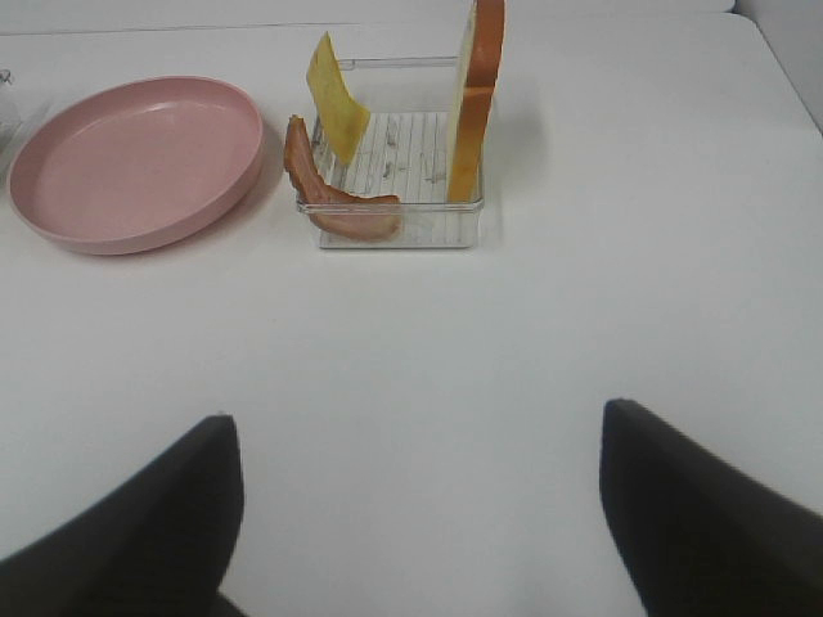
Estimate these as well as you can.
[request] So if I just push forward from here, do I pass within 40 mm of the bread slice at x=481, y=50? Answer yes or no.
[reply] No
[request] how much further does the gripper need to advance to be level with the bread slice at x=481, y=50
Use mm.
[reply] Approx. 338 mm.
